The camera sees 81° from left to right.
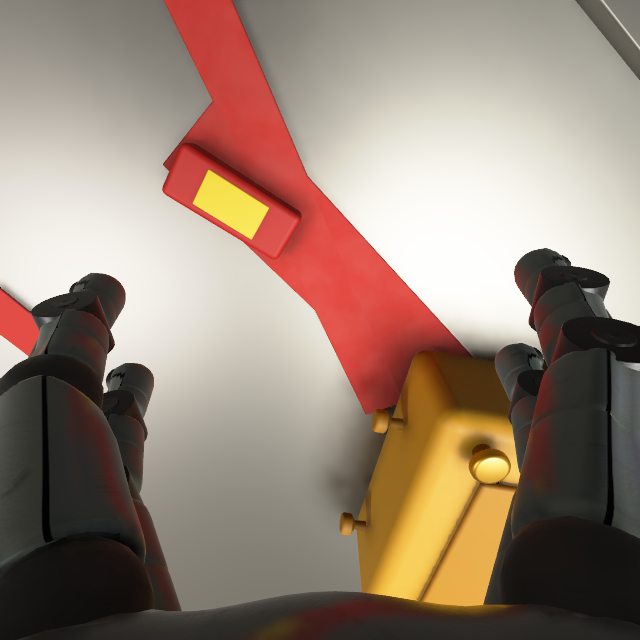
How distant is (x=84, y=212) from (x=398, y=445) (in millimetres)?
401

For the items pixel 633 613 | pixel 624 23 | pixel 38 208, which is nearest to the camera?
pixel 633 613

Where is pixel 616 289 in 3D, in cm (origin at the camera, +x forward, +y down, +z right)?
(39.1, -3.2, 31.2)

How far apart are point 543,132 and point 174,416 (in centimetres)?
49.8

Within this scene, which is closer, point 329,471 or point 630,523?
point 630,523

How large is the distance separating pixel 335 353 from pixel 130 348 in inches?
9.29

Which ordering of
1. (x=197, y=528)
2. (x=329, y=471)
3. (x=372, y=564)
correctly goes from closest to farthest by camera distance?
(x=372, y=564) → (x=329, y=471) → (x=197, y=528)

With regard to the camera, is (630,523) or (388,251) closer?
(630,523)

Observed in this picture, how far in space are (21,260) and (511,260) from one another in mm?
506

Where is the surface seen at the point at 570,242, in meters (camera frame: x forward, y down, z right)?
(0.372, -0.077, 0.250)

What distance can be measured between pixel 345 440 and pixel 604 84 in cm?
44.4

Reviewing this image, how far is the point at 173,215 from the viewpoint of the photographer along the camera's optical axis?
1.202 ft

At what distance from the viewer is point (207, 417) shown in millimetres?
467

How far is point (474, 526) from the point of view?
342 millimetres

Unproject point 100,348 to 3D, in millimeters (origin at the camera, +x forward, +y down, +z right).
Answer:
(93, 7, -55)

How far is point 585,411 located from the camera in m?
0.056

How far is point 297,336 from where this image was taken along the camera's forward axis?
419 millimetres

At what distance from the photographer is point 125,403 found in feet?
0.397

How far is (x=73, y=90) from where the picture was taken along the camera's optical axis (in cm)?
32.4

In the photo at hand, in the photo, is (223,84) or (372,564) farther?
(372,564)

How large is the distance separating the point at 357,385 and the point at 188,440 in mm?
233

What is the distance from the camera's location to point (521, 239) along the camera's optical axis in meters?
0.371

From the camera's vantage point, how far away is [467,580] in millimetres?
374
